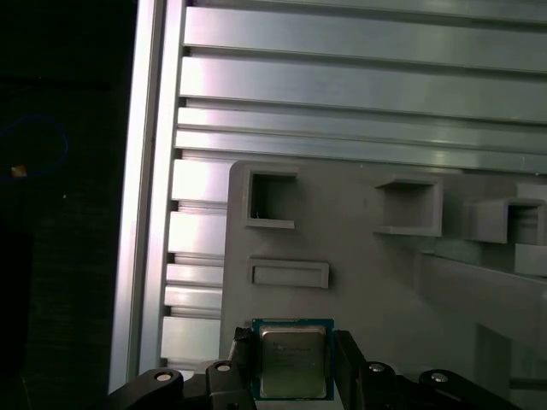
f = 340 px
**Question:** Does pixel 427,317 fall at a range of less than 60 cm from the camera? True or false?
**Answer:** true

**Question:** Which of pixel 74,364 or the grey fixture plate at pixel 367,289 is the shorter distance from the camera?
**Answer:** grey fixture plate at pixel 367,289

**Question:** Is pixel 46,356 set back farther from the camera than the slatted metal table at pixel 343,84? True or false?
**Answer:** true

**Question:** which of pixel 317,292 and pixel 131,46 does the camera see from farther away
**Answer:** pixel 131,46

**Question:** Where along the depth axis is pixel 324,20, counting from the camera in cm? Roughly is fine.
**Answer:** 26

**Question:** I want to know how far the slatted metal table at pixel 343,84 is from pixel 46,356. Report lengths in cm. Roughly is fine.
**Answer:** 128

